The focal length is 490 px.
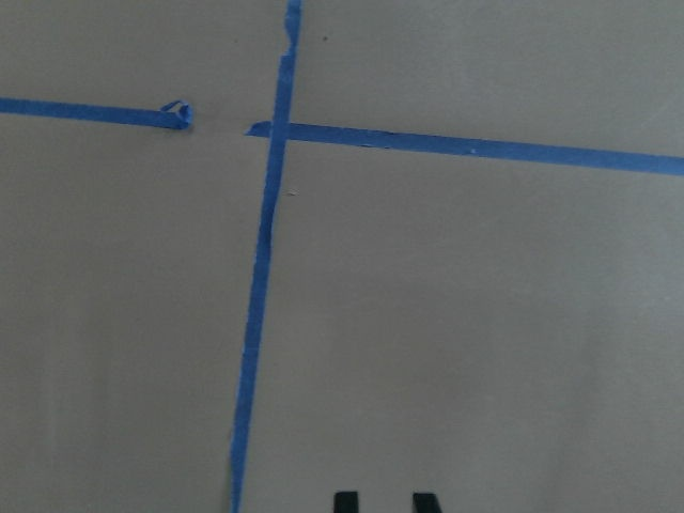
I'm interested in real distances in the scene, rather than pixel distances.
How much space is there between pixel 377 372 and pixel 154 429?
137 mm

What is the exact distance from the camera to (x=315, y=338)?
0.287 m

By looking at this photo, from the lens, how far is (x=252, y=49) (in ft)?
0.980

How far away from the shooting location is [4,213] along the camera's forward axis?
30.8cm

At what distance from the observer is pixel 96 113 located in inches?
12.04

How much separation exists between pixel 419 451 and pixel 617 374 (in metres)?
0.116

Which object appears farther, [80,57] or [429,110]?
[80,57]

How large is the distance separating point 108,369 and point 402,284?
0.183 metres

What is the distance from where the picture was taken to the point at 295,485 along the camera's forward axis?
28.4cm

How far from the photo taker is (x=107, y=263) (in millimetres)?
300

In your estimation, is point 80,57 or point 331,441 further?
point 80,57

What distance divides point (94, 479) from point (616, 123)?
366 millimetres

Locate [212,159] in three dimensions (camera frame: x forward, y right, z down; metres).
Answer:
(0.298, -0.079, -0.057)

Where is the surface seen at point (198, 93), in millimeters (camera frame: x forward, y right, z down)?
(300, -88, -98)

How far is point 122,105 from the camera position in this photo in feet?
0.999

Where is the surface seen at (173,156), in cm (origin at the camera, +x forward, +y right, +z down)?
(30.0, -10.3, -6.0)

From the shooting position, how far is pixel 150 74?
0.304 metres

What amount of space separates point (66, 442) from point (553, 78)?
1.171ft

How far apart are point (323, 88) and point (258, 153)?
2.15 inches

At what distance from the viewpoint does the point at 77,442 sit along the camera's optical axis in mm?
296
